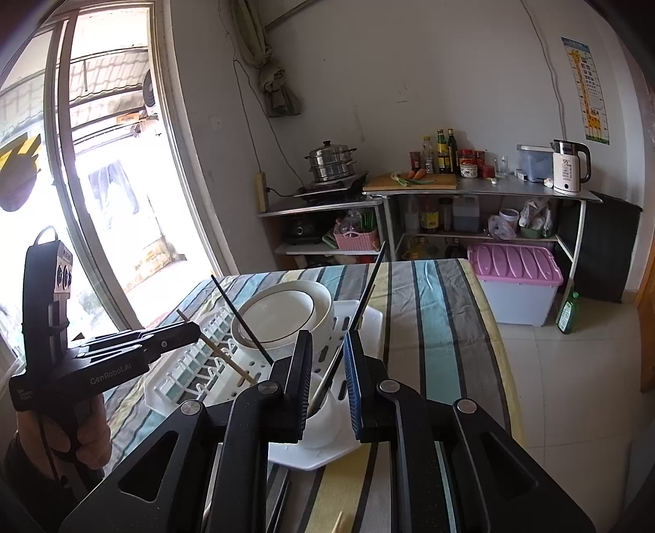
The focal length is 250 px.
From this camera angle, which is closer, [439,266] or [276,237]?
[439,266]

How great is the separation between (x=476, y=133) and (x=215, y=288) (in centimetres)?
148.4

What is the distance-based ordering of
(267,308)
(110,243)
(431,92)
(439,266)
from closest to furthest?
(267,308)
(439,266)
(431,92)
(110,243)

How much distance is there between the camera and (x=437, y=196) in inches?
51.15

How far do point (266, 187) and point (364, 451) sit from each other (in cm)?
142.0

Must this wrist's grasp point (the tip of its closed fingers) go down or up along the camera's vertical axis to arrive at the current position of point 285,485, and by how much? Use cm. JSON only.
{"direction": "down", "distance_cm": 19.0}

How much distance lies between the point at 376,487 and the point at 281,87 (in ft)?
6.172

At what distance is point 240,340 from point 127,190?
2.765 m

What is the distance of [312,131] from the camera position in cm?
149.8

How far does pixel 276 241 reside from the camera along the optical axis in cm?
158.4

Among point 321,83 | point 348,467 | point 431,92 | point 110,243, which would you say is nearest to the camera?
point 348,467

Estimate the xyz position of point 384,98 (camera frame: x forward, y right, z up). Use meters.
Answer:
(1.204, 0.351, 1.053)

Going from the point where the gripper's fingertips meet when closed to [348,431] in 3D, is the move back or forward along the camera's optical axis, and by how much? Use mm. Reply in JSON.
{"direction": "forward", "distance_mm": 105}

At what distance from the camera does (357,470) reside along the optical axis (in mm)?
206

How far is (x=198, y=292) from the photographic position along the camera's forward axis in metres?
0.666

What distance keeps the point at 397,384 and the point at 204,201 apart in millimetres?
1344

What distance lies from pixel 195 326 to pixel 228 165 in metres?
1.256

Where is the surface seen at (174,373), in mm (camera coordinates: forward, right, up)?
(373, -274, -178)

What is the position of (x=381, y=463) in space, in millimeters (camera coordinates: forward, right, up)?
(206, 59, -197)

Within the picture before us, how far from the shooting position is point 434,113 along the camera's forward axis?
1.125 metres

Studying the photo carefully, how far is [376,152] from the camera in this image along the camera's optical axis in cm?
140.9

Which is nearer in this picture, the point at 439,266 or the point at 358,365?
the point at 358,365

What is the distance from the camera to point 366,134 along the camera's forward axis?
1.378 metres

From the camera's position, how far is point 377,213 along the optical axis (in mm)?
1146

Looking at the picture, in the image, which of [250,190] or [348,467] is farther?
[250,190]

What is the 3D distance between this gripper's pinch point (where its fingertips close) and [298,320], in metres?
0.248

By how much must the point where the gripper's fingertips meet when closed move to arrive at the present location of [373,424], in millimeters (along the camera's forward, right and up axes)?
(-63, 13, -9)
